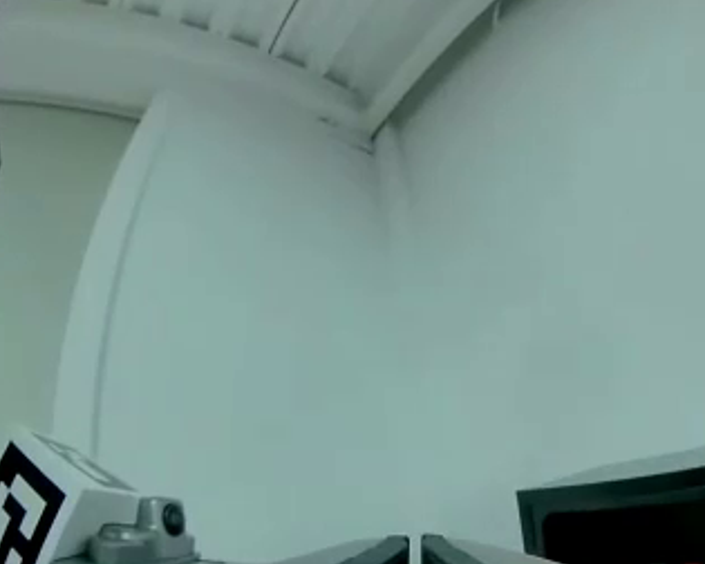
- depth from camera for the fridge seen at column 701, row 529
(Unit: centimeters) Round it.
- 27 centimeters
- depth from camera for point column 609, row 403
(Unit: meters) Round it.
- 0.57 meters
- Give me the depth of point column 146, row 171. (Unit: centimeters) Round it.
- 107 centimeters
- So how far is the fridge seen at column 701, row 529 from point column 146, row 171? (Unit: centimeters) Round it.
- 165 centimeters
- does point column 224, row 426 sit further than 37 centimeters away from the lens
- Yes
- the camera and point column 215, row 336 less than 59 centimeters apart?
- No
